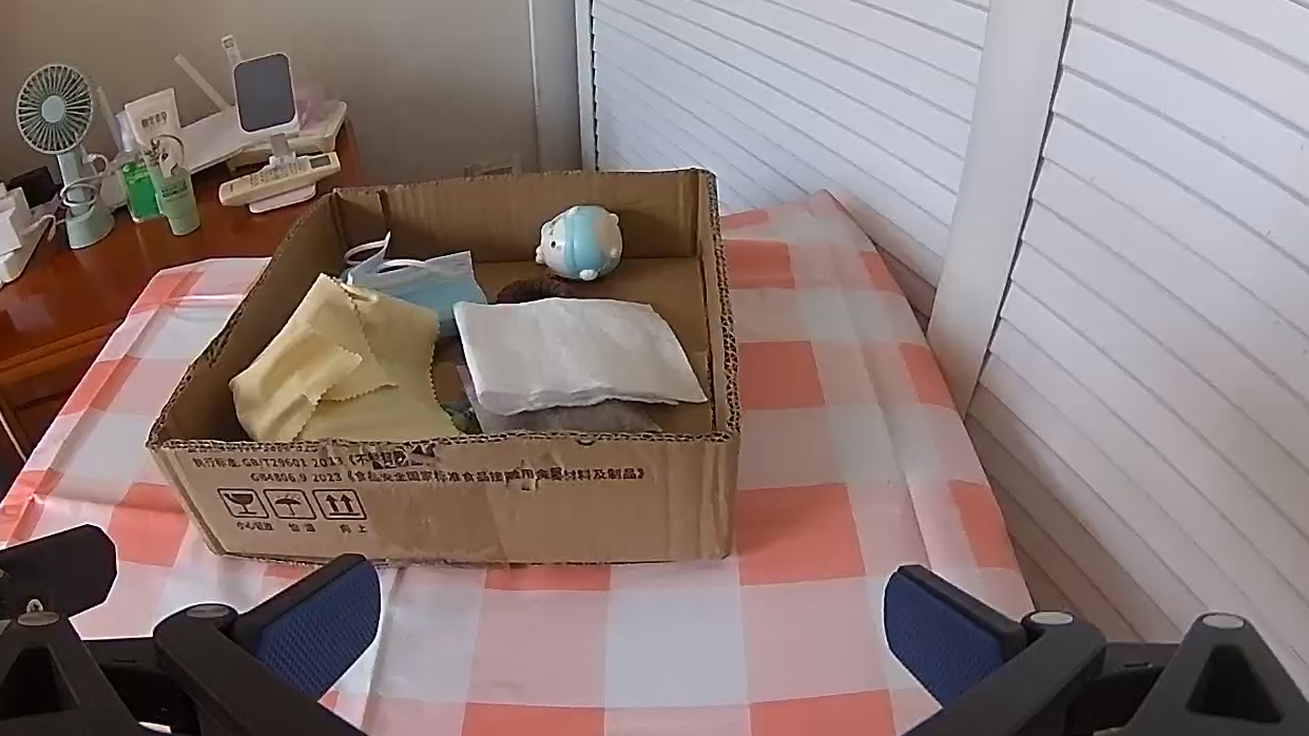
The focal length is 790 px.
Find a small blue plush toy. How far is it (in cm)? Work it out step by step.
Location: (578, 239)
Edge pixels: (538, 243), (622, 243)
Apparent span = 622 - 538 = 84 px
True span ≈ 5.1 cm
Depth = focal length × true span / apparent span = 790 × 5.1 / 84 = 48.0 cm
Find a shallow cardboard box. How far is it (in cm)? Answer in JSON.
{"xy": [461, 494], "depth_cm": 30.4}
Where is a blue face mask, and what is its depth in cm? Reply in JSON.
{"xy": [418, 279], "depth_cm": 42.4}
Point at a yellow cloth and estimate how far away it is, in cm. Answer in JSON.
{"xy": [335, 356], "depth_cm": 35.2}
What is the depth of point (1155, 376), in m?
0.317
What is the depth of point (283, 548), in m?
0.332
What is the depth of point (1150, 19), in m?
0.260
